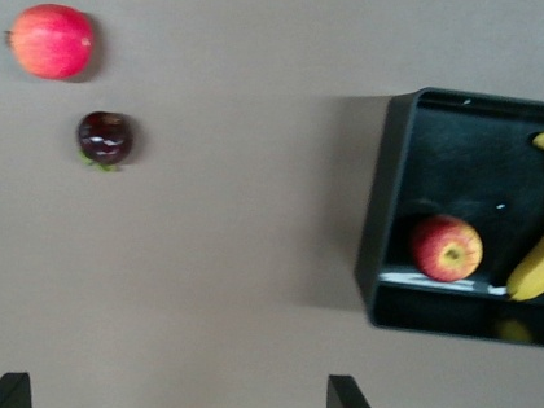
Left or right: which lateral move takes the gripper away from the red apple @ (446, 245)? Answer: left
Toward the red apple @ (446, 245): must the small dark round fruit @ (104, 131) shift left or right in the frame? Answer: right
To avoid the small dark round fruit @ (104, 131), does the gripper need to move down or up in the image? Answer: down
